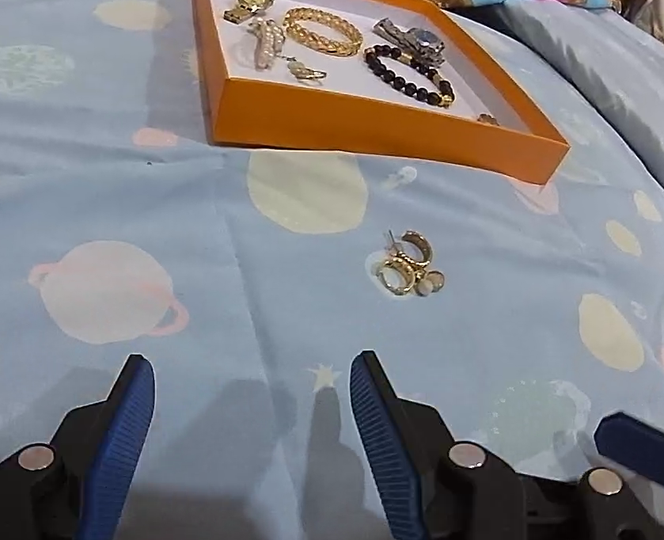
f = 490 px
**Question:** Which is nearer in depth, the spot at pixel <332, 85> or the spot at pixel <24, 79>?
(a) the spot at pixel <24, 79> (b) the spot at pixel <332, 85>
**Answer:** (a)

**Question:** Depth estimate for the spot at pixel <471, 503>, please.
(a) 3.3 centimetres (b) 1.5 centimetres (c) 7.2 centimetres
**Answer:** (c)

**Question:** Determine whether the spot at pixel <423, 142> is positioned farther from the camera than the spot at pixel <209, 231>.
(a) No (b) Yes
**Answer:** (b)

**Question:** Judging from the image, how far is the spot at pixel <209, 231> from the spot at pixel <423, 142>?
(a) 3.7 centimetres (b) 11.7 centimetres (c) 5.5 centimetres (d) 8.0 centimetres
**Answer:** (b)

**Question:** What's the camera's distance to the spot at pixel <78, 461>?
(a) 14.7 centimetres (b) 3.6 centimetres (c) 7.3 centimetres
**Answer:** (c)

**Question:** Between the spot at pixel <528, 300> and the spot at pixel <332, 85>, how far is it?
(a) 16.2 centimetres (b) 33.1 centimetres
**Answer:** (a)

